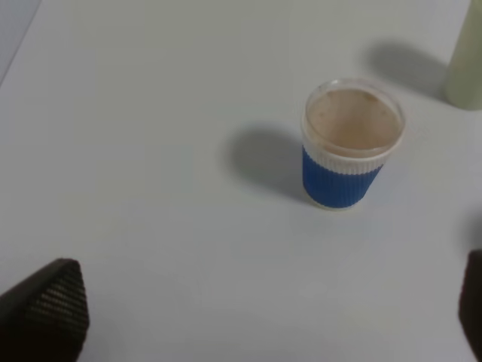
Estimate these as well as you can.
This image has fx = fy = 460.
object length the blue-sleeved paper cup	108 millimeters
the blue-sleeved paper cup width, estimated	70 millimeters
